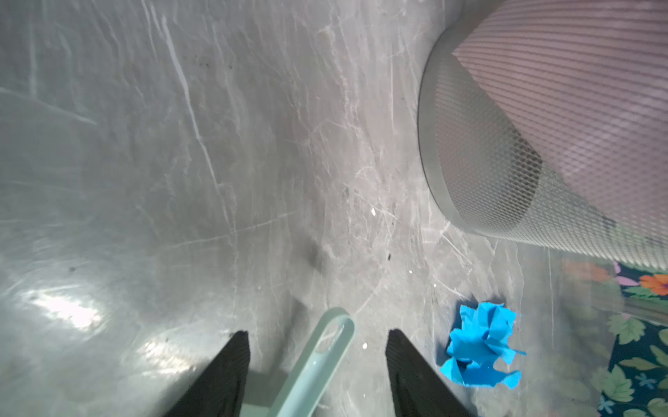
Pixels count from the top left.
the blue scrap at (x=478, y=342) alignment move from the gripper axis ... right: 187 millimeters, then down: 160 millimeters
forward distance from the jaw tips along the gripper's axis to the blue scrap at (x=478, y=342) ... 114 millimeters
